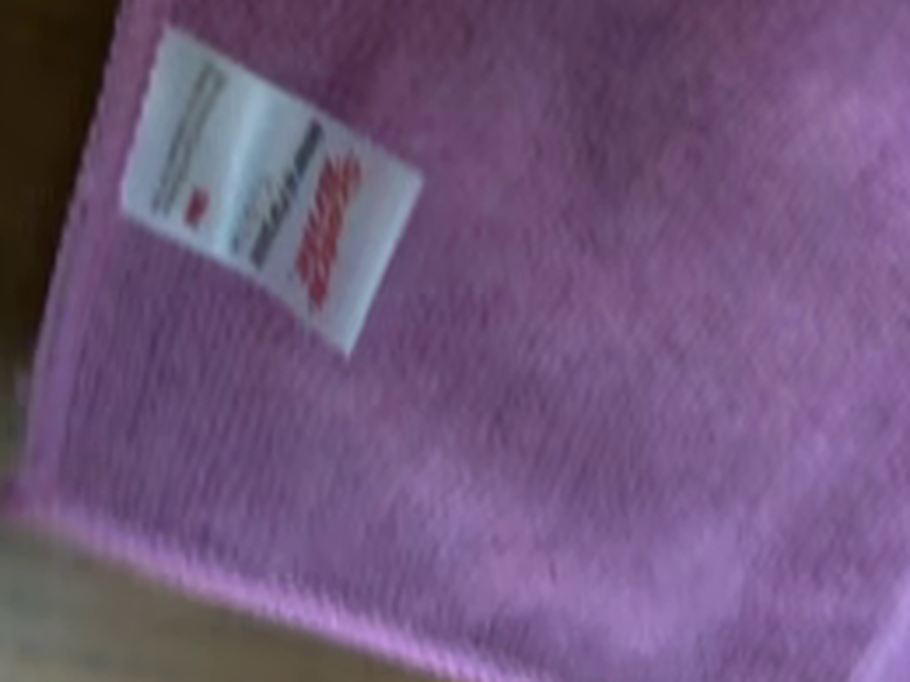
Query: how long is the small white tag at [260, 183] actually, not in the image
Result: 1.3 inches.
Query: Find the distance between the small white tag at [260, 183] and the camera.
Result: Around 5.2 inches.
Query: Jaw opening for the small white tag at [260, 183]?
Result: Maybe 0.8 inches.
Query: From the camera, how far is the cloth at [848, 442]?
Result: About 6.6 inches.
